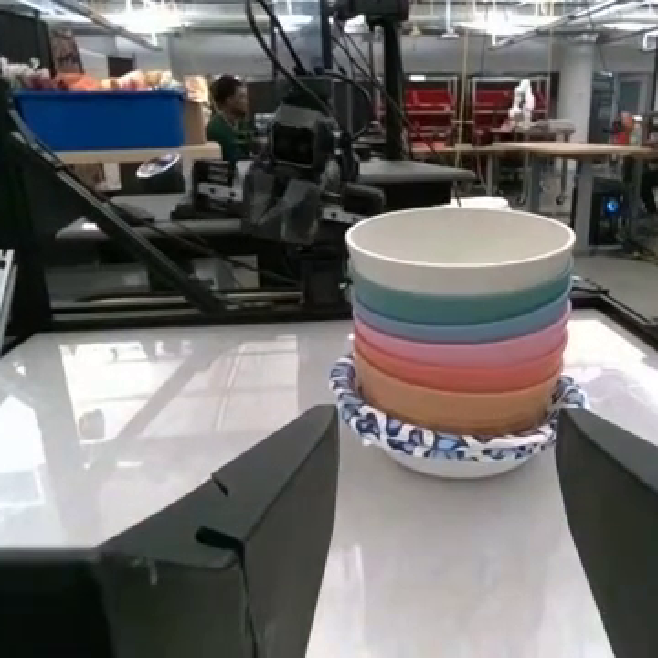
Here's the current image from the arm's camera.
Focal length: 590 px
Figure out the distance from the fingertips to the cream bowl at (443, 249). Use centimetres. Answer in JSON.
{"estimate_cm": 36.5}
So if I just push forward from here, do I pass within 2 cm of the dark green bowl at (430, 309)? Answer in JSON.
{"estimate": false}
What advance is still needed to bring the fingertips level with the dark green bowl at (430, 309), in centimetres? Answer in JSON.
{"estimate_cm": 23.6}
